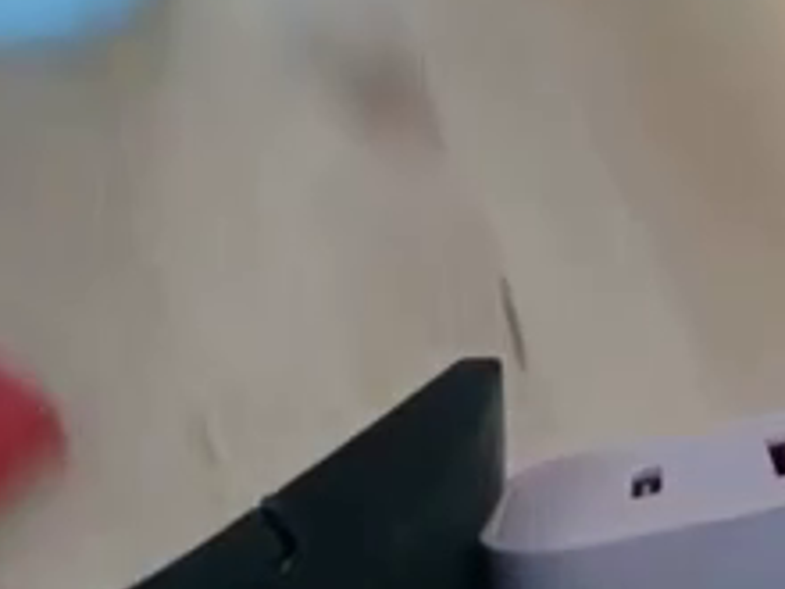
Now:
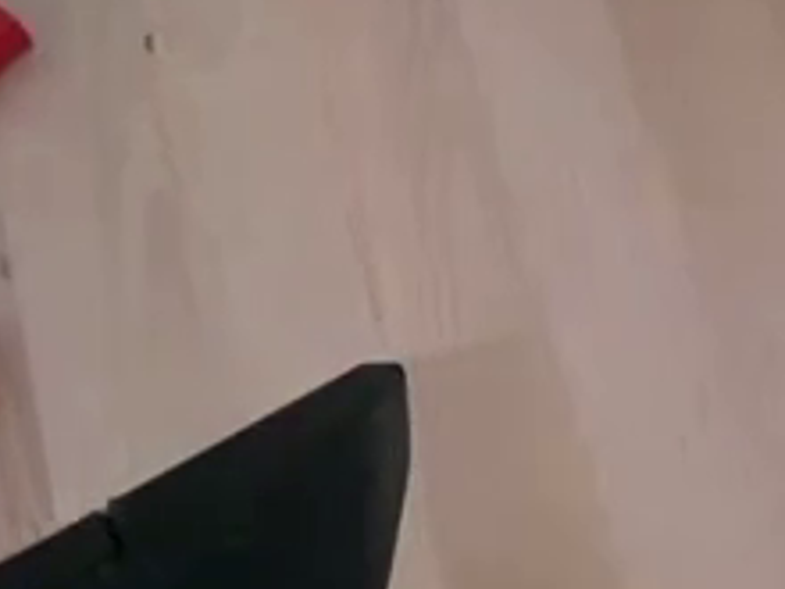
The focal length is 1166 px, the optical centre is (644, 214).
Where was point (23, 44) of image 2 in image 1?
[43, 435]
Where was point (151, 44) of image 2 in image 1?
[199, 430]
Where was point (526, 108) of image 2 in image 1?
hidden
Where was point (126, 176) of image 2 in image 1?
out of view
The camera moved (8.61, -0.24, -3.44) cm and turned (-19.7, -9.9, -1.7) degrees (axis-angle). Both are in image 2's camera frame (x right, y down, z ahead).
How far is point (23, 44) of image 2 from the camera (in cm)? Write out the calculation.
Same point in image 1: (43, 435)
Lens distortion: small
With the camera's turn undone = (43, 435) rotated by (19.7, 9.9, 1.7) degrees = (282, 14)
Disparity in x = 282 - 23 = 259 px
Pixels from centre = 282 - 644 = -362 px
Depth = (focal length * move right - pixels from centre * move ahead) / disparity = (1166 * 8.61 - (-362) * (-3.44)) / 259 = (10039.26 - 1245.28) / 259 = 8793.98 / 259 = 34.0 cm
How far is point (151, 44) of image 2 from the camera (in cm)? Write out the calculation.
Same point in image 1: (199, 430)
Lens distortion: small
With the camera's turn undone = (199, 430) rotated by (19.7, 9.9, 1.7) degrees = (420, 14)
Disparity in x = 420 - 151 = 269 px
Pixels from centre = 420 - 644 = -224 px
Depth = (focal length * move right - pixels from centre * move ahead) / disparity = (1166 * 8.61 - (-224) * (-3.44)) / 269 = (10039.26 - 770.56) / 269 = 9268.7 / 269 = 34.5 cm
